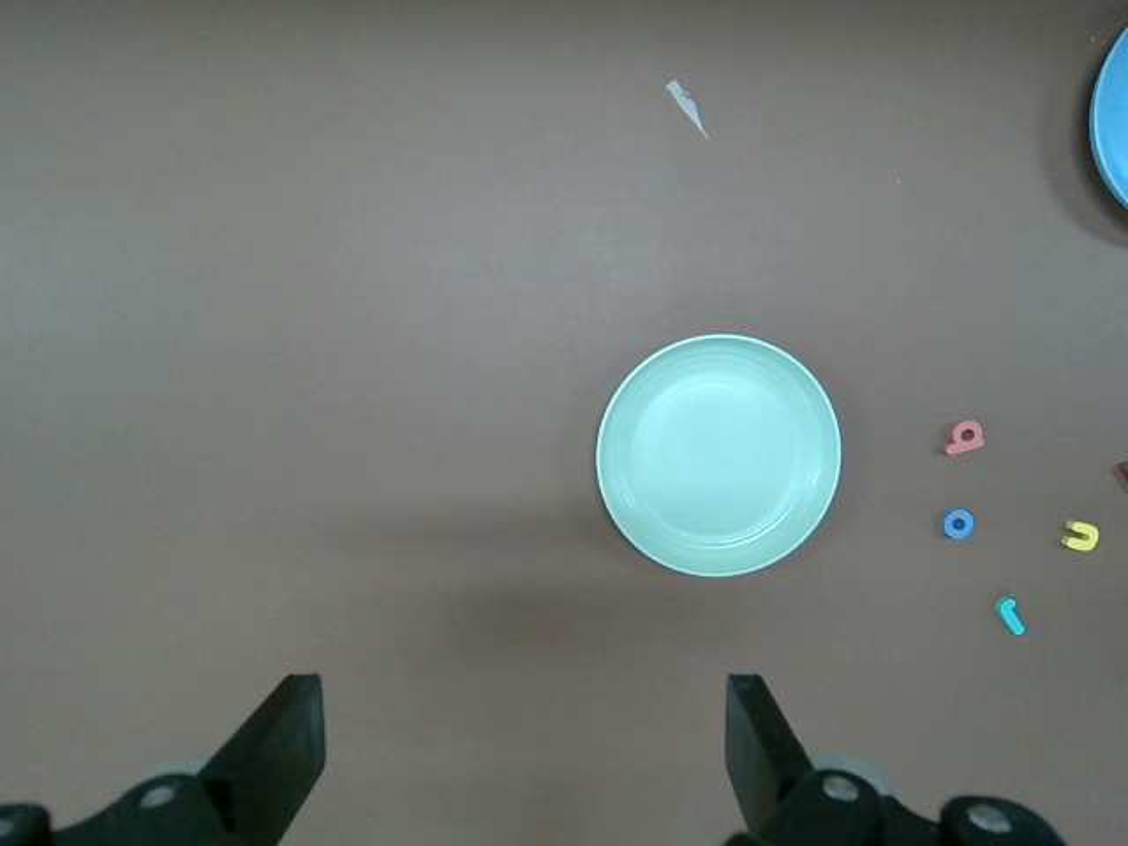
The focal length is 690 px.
Q: Width of the pale mint-green plate at [718, 448] please. (Unit: inches)
A: 7.7
Q: Find the depth of the pale mint-green plate at [718, 448]. (Unit: inches)
A: 22.4
